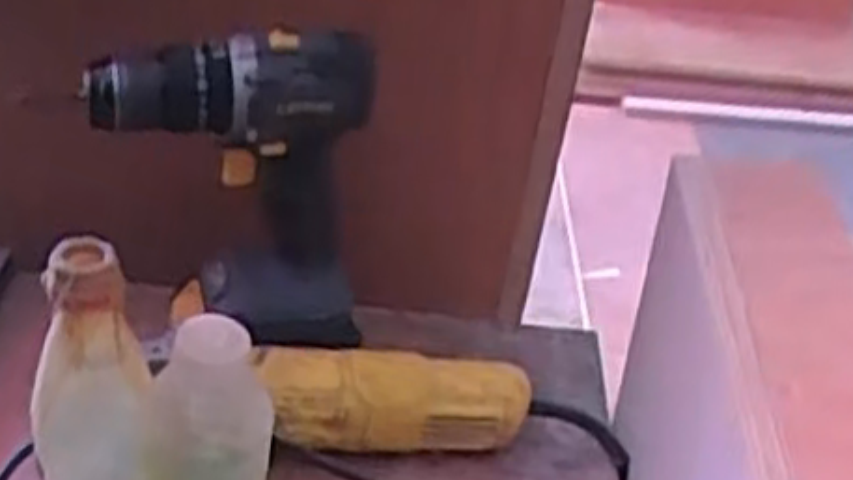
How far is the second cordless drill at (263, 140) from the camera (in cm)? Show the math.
Opposite edges: (272, 29), (272, 344)
Physical size ≈ 18.3 cm
Apparent size = 344 − 29 = 315 px
Focal length ≈ 1360 px
Depth = focal length × physical size / apparent size = 1360 × 18.3 / 315 = 79.0 cm
